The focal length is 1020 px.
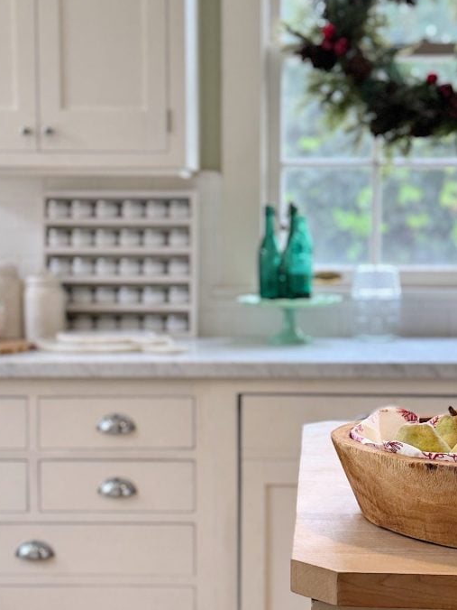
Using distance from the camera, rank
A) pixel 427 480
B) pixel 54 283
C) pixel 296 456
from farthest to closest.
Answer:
pixel 54 283 > pixel 296 456 > pixel 427 480

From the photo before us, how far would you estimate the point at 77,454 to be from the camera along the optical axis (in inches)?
107

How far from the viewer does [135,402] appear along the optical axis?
2704 millimetres

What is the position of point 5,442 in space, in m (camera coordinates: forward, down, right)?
(2.72, 0.36, -0.59)

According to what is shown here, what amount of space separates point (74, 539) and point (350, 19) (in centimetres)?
178

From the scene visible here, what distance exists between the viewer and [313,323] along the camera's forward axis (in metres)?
3.32

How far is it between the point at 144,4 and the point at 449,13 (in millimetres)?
1039

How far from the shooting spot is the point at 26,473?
2.72 m

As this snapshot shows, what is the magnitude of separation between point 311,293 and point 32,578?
1.13m

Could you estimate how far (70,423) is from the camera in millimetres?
2711

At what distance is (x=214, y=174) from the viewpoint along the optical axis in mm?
3330

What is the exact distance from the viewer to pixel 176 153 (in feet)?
9.59

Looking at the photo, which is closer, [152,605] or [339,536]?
[339,536]

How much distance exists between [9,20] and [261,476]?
1462 millimetres

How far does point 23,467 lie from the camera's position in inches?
107

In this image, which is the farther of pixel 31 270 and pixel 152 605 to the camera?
pixel 31 270

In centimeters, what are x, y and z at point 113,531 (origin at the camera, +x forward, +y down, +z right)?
(272, 60, -31)

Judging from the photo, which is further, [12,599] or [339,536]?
[12,599]

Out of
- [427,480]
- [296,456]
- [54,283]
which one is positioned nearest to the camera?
[427,480]

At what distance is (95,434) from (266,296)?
0.68 metres

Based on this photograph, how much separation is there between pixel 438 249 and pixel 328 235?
37 centimetres

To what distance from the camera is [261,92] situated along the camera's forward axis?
3305 mm

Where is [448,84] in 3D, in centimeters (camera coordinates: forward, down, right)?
(316, -69, 68)
